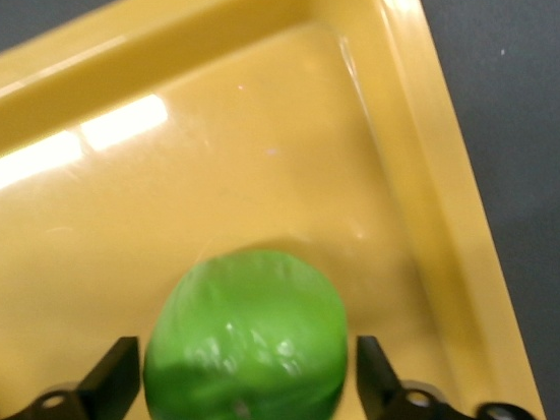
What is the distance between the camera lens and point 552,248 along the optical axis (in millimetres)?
179

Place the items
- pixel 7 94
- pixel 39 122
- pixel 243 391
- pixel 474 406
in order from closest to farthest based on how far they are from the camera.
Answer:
1. pixel 243 391
2. pixel 7 94
3. pixel 39 122
4. pixel 474 406

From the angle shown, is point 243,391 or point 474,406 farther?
point 474,406

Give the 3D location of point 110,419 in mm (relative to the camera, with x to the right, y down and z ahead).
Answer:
(-55, 68, 124)

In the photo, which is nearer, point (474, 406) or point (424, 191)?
point (424, 191)

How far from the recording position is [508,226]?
0.18 meters

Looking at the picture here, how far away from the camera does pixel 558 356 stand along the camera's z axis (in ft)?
0.61

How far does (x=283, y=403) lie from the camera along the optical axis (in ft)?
0.39

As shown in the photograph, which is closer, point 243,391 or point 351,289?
point 243,391

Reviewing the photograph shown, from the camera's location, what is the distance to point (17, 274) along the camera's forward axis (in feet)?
0.58

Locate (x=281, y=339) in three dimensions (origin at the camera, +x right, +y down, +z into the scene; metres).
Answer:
(0.000, 0.040, 0.120)

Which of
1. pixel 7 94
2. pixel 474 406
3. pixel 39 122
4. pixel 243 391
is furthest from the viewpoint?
pixel 474 406

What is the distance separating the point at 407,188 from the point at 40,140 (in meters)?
0.16

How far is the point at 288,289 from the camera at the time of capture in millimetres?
131

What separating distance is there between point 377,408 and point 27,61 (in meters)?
0.17

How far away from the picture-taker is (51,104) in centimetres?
15.3

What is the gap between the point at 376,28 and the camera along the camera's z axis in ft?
0.47

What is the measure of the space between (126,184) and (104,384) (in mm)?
85

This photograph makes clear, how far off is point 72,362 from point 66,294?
0.116 ft

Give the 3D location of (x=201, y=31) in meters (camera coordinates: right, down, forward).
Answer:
(-0.029, -0.067, 0.146)

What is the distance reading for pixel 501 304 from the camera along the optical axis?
155 mm

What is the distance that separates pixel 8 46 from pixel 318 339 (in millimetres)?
172

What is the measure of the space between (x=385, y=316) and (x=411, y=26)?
0.394ft
